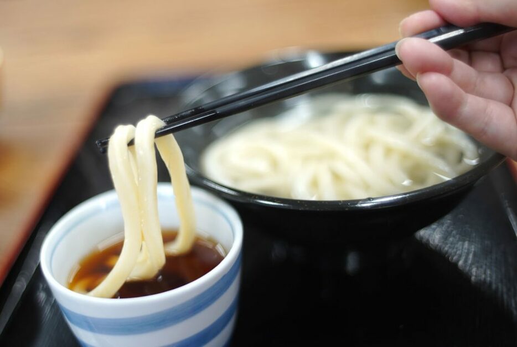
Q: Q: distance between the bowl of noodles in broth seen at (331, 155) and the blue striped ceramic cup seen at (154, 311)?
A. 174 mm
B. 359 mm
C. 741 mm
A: A.
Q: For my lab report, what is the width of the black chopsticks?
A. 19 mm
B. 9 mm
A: B.
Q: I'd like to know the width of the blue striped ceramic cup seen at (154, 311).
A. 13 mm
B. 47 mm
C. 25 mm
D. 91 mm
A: D.
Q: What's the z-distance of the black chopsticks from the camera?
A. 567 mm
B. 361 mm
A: B.
